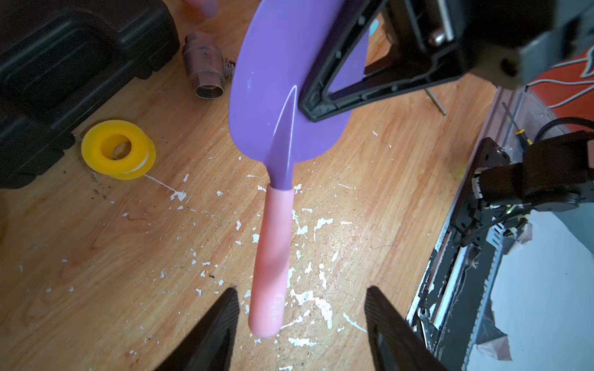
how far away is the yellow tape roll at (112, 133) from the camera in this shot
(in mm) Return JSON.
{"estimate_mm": 221}

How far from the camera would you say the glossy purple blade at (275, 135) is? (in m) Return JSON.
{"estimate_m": 0.114}

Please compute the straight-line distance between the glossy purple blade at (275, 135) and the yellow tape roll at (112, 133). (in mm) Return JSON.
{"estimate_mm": 216}

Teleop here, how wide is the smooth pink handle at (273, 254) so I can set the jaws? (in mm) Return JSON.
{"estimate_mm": 20}

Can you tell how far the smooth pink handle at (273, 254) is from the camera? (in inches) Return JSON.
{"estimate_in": 4.7}

